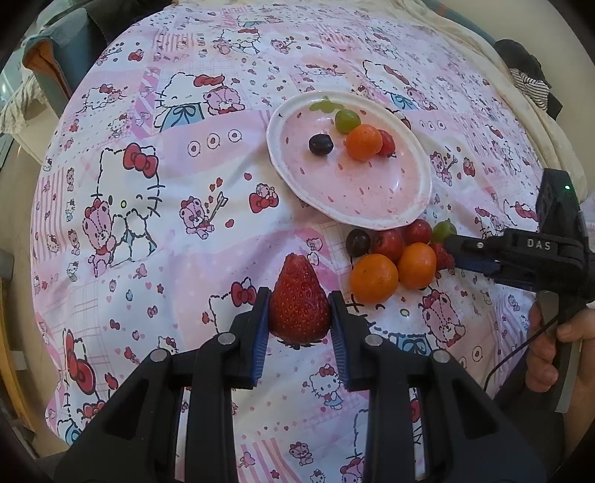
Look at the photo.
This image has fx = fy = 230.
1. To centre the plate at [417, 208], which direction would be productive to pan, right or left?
right
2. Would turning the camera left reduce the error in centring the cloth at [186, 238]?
yes
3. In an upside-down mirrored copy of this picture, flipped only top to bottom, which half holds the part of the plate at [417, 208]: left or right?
right
